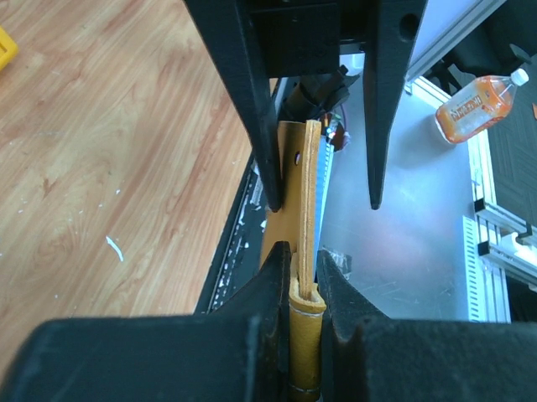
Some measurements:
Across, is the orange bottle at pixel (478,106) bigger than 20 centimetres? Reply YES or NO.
NO
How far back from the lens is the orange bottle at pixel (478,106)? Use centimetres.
about 77.5 centimetres
